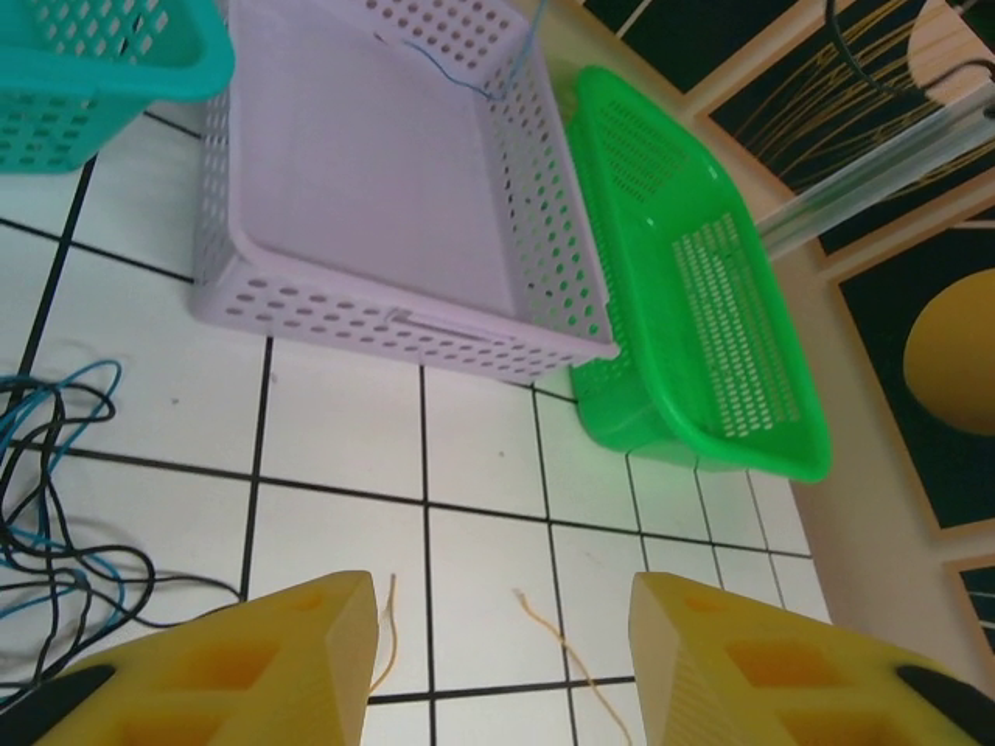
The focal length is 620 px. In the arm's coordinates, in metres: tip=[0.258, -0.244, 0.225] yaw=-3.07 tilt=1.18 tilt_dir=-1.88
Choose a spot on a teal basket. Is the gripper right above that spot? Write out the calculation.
Teal basket: pixel (84, 62)
Spot straight below the gripper: (119, 701)
Offset right in the image ≈ -0.094 m
Offset up in the image ≈ 0.181 m
Image right, in the arm's axes = (cos(yaw), sin(yaw)) = (cos(-3.07), sin(-3.07)) = (-0.997, -0.072)
Image up, in the arm's axes = (-sin(yaw), cos(yaw)) = (0.072, -0.997)
Move = offset right × image right + offset up × image up = -0.094 × (-0.997, -0.072) + 0.181 × (0.072, -0.997) = (0.107, -0.174) m
Target = tip + move = (0.258, -0.244) + (0.107, -0.174) = (0.365, -0.418) m
Length of the move = √(0.107² + (-0.174)²) = 0.204 m
Lined up (within 0.02 m)? 0.204 ≥ 0.02, so no
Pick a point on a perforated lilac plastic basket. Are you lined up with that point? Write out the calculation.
Perforated lilac plastic basket: pixel (392, 213)
Spot straight below the gripper: (119, 701)
Offset right in the image ≈ 0.079 m
Offset up in the image ≈ 0.311 m
Image right, in the arm's axes = (cos(yaw), sin(yaw)) = (cos(-3.07), sin(-3.07)) = (-0.997, -0.072)
Image up, in the arm's axes = (-sin(yaw), cos(yaw)) = (0.072, -0.997)
Move = offset right × image right + offset up × image up = 0.079 × (-0.997, -0.072) + 0.311 × (0.072, -0.997) = (-0.056, -0.316) m
Target = tip + move = (0.258, -0.244) + (-0.056, -0.316) = (0.202, -0.560) m
Length of the move = √((-0.056)² + (-0.316)²) = 0.321 m
Lined up (within 0.02 m)? 0.321 ≥ 0.02, so no
